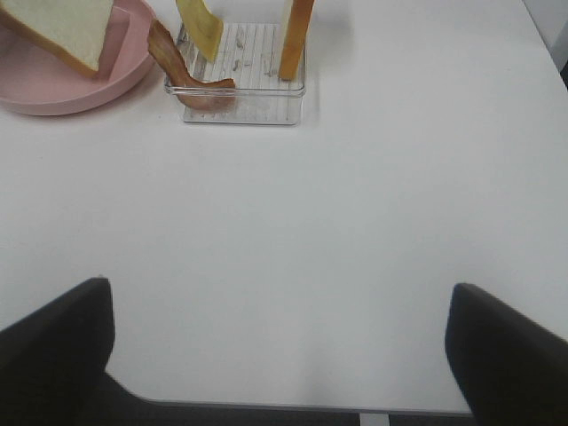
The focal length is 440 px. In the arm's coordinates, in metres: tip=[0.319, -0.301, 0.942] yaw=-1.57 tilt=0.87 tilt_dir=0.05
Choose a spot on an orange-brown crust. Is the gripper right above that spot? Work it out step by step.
Orange-brown crust: at (6, 19)
Going straight down, the gripper lands at: (294, 392)
Offset right in the picture ≈ -0.265 m
Offset up in the picture ≈ 0.323 m
Picture right, in the arm's axes = (cos(yaw), sin(yaw)) = (cos(-1.57), sin(-1.57)) = (0.001, -1.000)
Picture up, in the arm's axes = (-sin(yaw), cos(yaw)) = (1.000, 0.001)
Move = offset right × picture right + offset up × picture up = -0.265 × (0.001, -1.000) + 0.323 × (1.000, 0.001) = (0.323, 0.265) m
New position = tip + move = (0.319, -0.301) + (0.323, 0.265) = (0.642, -0.036) m
Distance to move = √(0.323² + 0.265²) = 0.418 m
Lined up (within 0.02 m)? 0.418 ≥ 0.02, so no
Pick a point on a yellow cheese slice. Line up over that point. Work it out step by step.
Yellow cheese slice: at (204, 27)
Going straight down, the gripper lands at: (294, 392)
Offset right in the picture ≈ -0.093 m
Offset up in the picture ≈ 0.377 m
Picture right, in the arm's axes = (cos(yaw), sin(yaw)) = (cos(-1.57), sin(-1.57)) = (0.001, -1.000)
Picture up, in the arm's axes = (-sin(yaw), cos(yaw)) = (1.000, 0.001)
Move = offset right × picture right + offset up × picture up = -0.093 × (0.001, -1.000) + 0.377 × (1.000, 0.001) = (0.377, 0.093) m
New position = tip + move = (0.319, -0.301) + (0.377, 0.093) = (0.696, -0.208) m
Distance to move = √(0.377² + 0.093²) = 0.388 m
Lined up already (within 0.02 m)? 0.388 ≥ 0.02, so no
